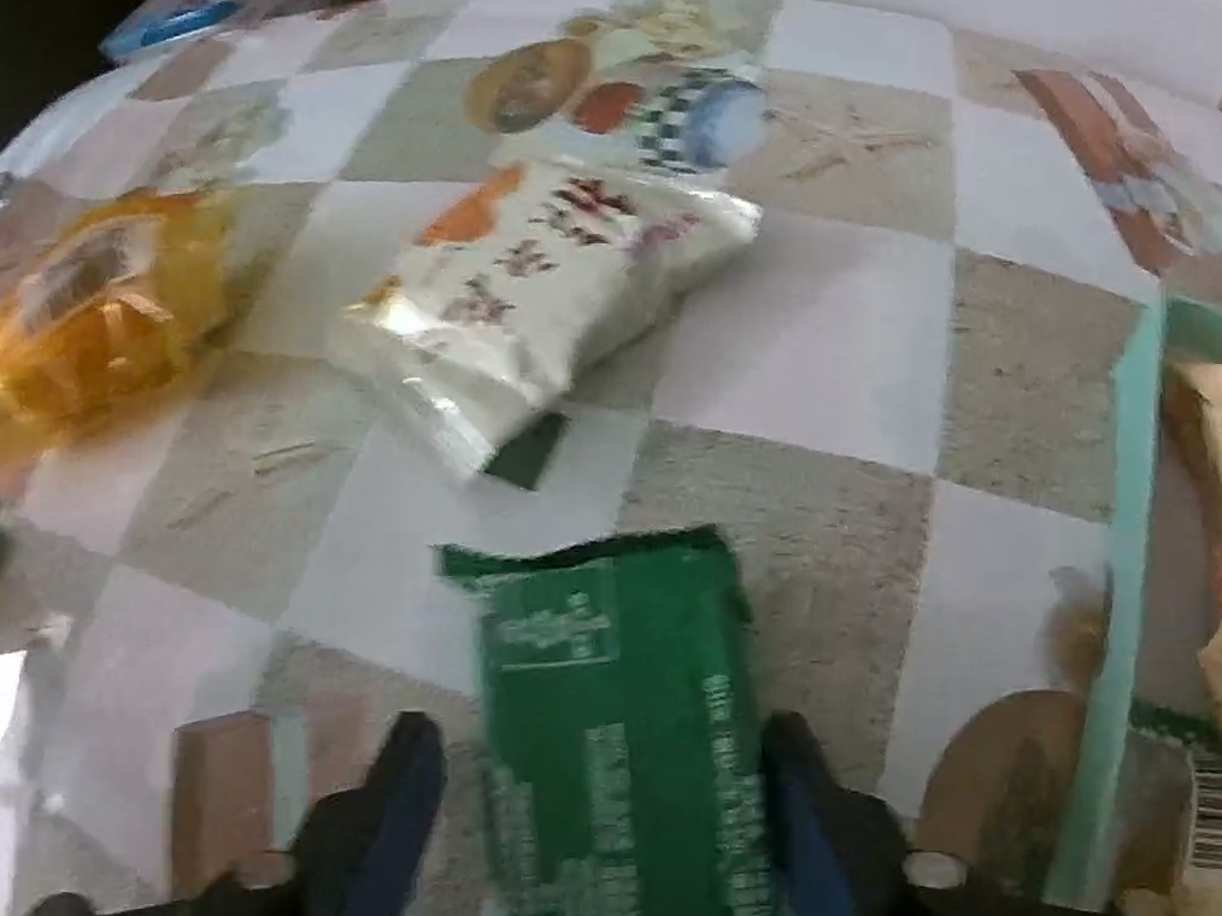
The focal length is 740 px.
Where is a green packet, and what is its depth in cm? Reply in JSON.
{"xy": [622, 715], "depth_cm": 10.5}
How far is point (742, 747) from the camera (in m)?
0.102
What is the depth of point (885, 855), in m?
0.078
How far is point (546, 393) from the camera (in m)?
0.143
